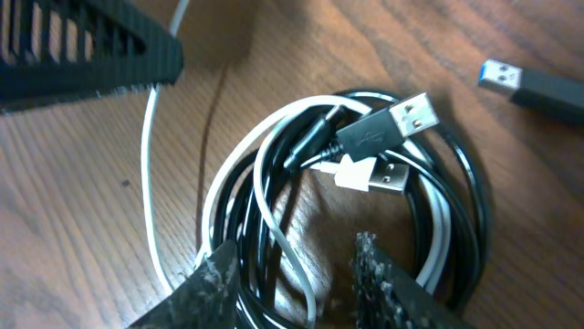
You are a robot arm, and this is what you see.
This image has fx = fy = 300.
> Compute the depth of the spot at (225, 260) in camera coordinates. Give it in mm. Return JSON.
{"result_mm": 85}
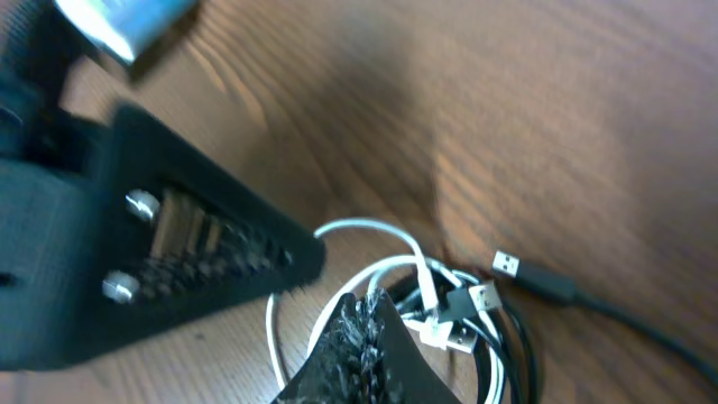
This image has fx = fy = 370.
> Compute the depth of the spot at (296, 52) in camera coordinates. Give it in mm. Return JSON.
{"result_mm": 293}
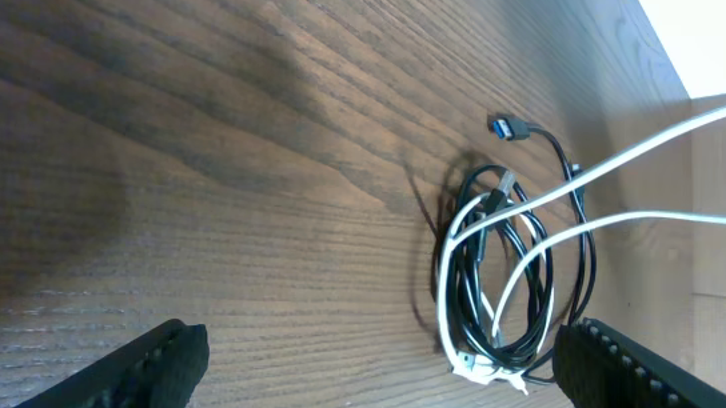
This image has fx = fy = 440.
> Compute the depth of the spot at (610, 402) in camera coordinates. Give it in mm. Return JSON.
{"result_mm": 77}
